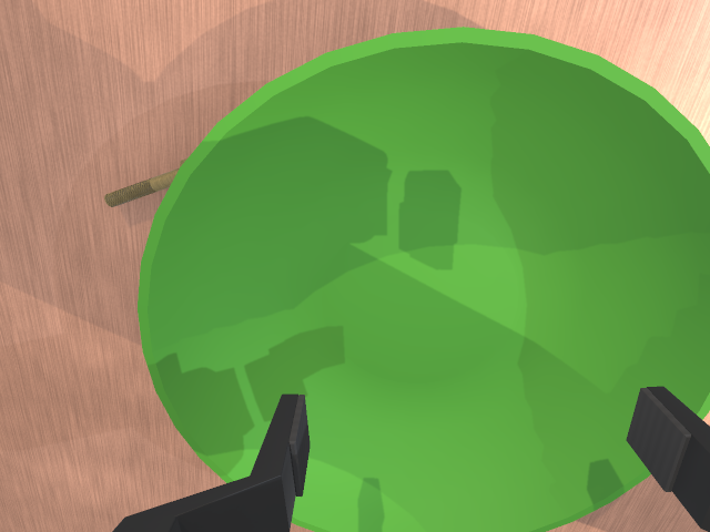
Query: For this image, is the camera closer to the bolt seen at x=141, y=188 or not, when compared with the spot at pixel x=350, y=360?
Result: yep
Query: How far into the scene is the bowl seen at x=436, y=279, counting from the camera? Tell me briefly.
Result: 6.1 in.
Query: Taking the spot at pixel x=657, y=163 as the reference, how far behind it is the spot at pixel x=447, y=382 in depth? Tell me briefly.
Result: Close to 2.5 in.
